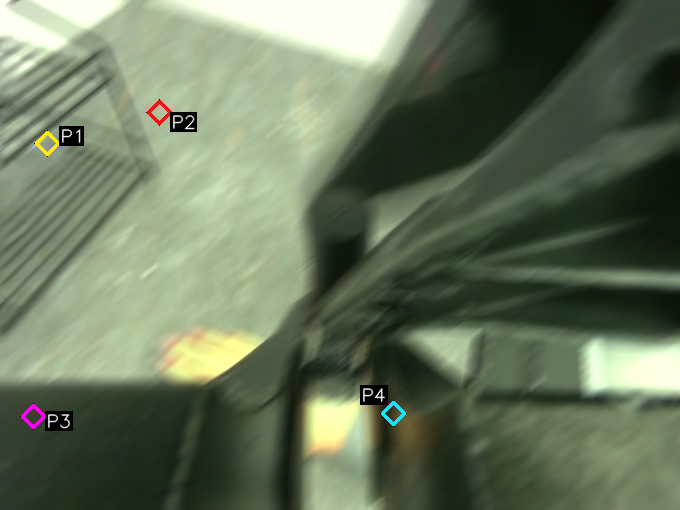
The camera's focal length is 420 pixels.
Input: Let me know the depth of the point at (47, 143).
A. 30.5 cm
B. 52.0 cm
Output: B.
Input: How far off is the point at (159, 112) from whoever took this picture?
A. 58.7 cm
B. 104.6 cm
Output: A.
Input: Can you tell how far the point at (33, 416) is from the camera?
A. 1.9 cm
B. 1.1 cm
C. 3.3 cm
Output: C.
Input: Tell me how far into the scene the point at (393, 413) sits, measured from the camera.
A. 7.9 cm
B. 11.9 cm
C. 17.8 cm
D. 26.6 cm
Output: A.
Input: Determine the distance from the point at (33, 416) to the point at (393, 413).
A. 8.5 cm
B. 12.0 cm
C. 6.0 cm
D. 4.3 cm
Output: C.
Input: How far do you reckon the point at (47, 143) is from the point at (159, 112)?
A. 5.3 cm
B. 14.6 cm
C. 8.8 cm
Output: B.
